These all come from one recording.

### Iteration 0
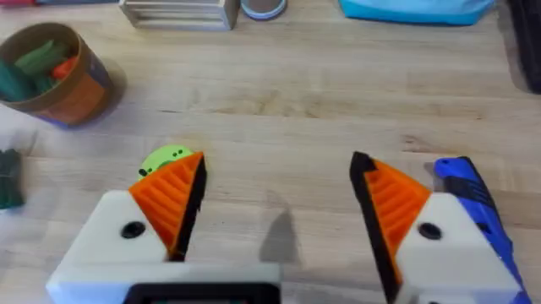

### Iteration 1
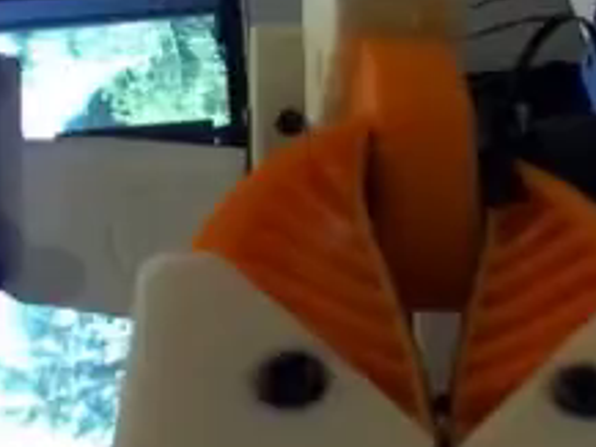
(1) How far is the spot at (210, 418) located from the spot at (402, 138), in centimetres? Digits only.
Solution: 6.8
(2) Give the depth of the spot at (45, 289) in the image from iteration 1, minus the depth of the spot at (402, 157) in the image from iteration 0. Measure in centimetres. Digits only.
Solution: -7.0
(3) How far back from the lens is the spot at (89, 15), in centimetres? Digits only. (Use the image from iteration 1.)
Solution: 348.5
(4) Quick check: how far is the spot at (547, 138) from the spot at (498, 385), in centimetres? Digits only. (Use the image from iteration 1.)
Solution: 32.0
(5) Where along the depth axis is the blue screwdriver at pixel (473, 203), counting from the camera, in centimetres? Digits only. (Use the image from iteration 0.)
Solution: 35.7
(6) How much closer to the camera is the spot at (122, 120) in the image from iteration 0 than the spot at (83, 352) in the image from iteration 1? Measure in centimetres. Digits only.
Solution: 248.1
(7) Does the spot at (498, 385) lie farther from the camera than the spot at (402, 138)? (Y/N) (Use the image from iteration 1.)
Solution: N
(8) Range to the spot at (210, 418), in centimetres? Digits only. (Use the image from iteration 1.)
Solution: 14.0
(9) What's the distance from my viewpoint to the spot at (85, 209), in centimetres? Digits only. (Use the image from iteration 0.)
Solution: 43.9
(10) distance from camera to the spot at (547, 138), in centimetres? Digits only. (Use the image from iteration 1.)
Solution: 45.1
